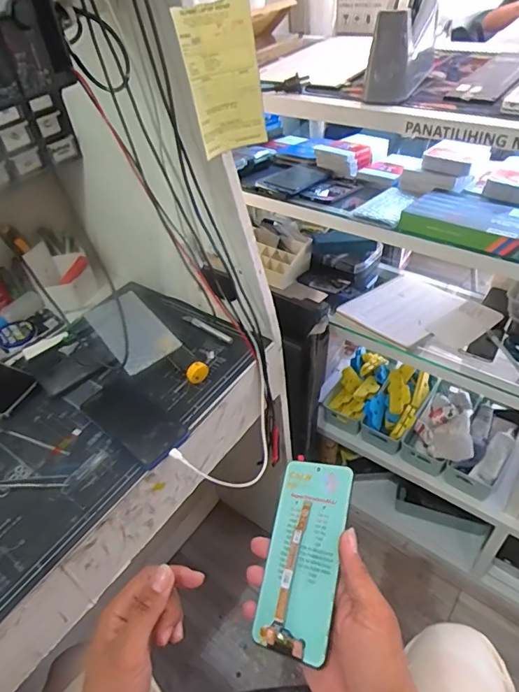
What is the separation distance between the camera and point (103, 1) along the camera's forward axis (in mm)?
432

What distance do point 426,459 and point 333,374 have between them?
0.333m

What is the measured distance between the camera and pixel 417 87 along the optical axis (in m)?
0.674

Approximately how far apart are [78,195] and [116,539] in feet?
1.818

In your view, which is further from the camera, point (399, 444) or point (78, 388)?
point (399, 444)

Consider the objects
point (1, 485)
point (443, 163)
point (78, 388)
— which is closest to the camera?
point (1, 485)

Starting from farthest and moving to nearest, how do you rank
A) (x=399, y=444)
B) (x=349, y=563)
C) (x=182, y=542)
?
(x=182, y=542) → (x=399, y=444) → (x=349, y=563)

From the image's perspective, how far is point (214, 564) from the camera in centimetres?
115.6

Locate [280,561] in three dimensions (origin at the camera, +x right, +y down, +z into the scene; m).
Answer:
(0.019, 0.195, 0.414)

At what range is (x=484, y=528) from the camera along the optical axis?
114.7 cm

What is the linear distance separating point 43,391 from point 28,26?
0.430 metres

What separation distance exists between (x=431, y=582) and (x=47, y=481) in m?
0.980

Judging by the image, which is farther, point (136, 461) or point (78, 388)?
point (78, 388)

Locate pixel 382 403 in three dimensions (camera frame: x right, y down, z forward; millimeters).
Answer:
(294, 138, 1097)

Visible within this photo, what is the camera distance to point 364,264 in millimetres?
1109

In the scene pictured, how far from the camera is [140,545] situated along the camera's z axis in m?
0.592

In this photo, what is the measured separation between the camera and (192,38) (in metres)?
0.479

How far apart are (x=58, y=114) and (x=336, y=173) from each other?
1.729 feet

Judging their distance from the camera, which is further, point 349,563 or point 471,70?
point 471,70

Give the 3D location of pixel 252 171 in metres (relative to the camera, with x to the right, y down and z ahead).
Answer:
(-0.014, -0.374, 0.981)

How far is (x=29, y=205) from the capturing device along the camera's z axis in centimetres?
70.5

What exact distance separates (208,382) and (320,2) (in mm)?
933

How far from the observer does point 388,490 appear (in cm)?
126.8
